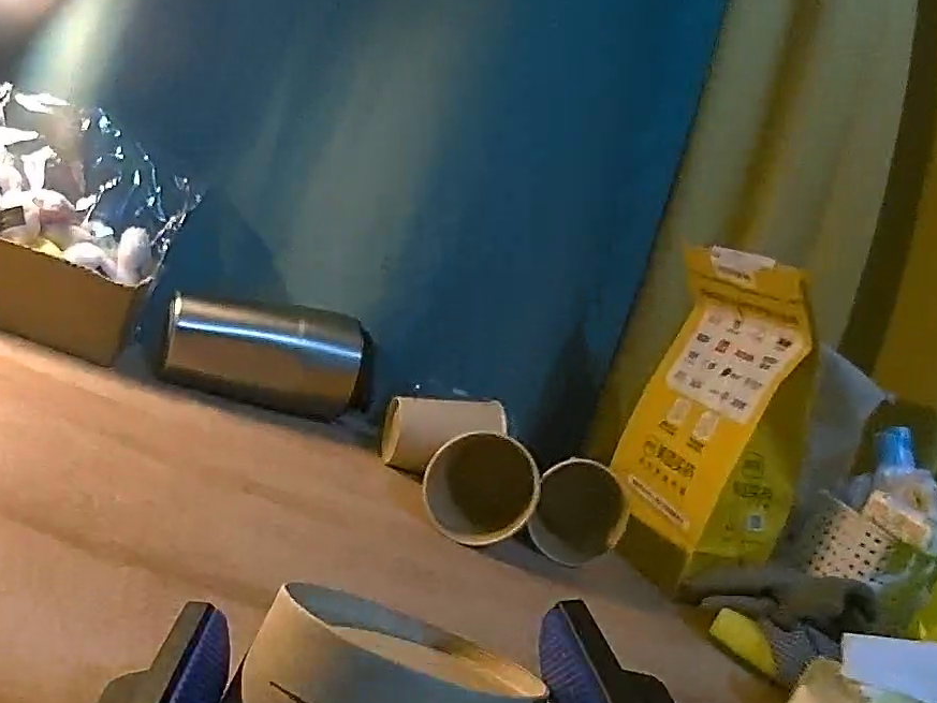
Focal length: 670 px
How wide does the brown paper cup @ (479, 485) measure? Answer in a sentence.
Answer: A gripper closing on the brown paper cup @ (479, 485) needs an opening of about 0.074 meters.
